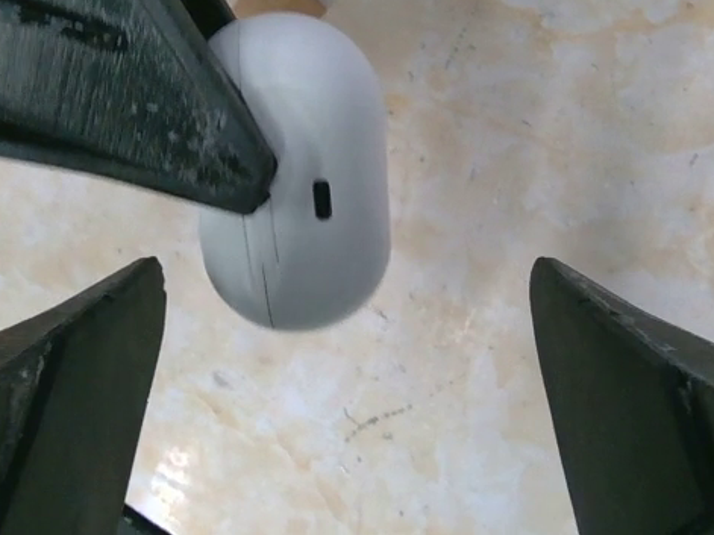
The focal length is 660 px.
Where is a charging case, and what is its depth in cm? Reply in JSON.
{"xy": [296, 256], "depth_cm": 12.2}
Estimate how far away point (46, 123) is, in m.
0.11
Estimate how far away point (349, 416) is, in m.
0.25
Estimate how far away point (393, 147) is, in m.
0.24
